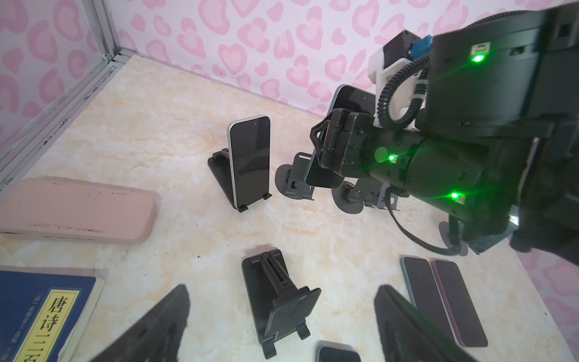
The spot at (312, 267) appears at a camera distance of 36.5 centimetres.
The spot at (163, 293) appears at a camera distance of 27.8 centimetres.
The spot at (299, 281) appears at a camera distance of 34.4 centimetres.
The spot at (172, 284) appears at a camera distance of 28.6 centimetres.
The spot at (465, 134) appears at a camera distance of 12.7 centimetres.
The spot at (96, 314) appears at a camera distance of 24.7 centimetres.
